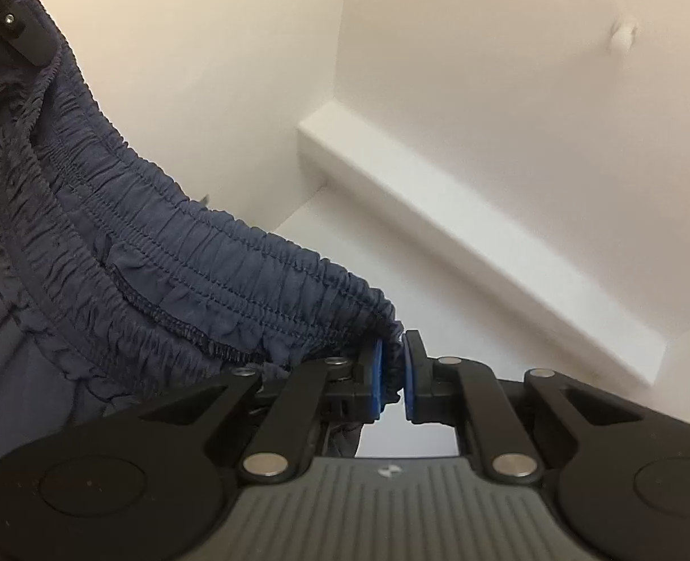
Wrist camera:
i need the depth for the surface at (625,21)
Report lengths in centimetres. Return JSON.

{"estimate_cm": 108}

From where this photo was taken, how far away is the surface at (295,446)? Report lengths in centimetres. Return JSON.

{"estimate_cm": 7}

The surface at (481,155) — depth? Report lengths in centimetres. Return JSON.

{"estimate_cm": 214}

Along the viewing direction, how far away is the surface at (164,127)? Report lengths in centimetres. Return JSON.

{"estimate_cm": 171}

